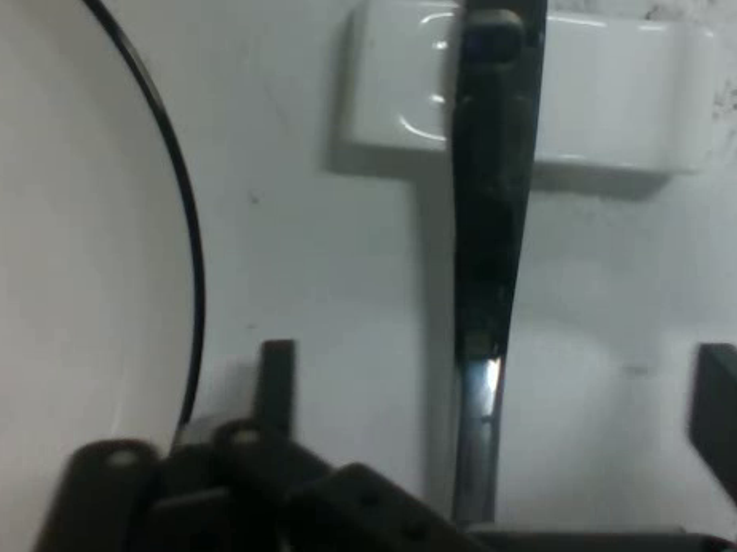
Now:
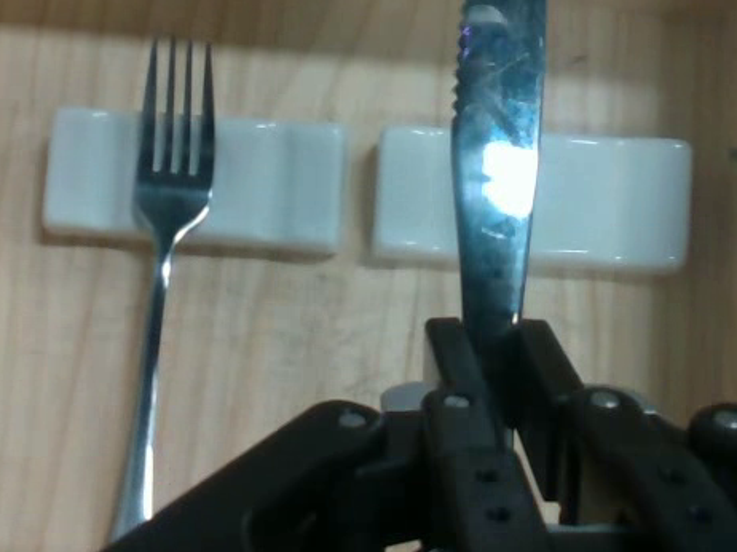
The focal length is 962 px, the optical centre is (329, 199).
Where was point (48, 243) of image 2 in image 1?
out of view
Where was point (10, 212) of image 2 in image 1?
out of view
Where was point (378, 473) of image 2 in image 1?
moved
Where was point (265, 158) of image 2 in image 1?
out of view
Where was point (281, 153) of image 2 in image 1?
out of view
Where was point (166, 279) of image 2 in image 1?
out of view
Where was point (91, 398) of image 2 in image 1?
out of view
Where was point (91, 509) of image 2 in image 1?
out of view
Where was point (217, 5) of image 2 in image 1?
out of view
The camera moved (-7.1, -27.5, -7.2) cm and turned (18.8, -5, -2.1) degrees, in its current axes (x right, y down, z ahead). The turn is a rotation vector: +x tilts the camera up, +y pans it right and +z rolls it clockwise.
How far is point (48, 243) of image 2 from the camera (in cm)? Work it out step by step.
Match in image 1: out of view, so can't triangulate
Depth: about 34.2 cm
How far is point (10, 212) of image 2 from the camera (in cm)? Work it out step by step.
Match in image 1: out of view, so can't triangulate
Depth: about 34.5 cm
